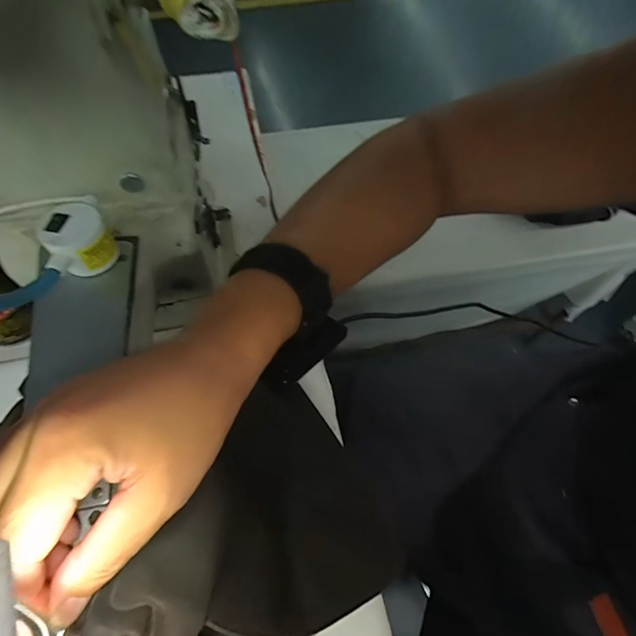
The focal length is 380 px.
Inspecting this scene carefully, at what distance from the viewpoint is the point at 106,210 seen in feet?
0.880

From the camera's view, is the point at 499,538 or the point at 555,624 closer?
the point at 555,624

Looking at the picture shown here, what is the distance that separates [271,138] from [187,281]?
64.9 centimetres

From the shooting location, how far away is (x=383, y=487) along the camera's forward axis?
0.463 m

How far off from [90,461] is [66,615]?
0.232 feet

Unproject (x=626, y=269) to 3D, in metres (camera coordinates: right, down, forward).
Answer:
(0.668, -0.106, 0.825)

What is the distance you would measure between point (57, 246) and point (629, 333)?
151.5 cm

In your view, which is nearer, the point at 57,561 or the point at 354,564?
the point at 57,561

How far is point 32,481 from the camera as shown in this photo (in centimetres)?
13.5

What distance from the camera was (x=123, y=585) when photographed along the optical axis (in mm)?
170

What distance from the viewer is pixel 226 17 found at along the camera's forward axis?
0.197m

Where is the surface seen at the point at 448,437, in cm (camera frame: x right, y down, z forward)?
(15.9, 14.5, 46.4)

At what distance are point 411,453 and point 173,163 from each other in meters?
0.403

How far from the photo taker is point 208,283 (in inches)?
13.78

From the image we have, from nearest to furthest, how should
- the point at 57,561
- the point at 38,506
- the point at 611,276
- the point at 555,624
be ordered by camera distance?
the point at 38,506 → the point at 57,561 → the point at 555,624 → the point at 611,276

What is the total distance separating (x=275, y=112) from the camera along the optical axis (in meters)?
2.240

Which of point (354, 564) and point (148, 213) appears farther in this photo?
point (148, 213)

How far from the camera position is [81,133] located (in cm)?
23.8

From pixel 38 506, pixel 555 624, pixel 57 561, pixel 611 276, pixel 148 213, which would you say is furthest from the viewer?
pixel 611 276

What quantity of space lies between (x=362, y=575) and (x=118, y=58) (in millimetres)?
328

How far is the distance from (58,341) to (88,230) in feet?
0.231

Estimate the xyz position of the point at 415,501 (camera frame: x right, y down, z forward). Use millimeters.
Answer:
(117, 219, 455)

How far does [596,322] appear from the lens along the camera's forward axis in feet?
3.963
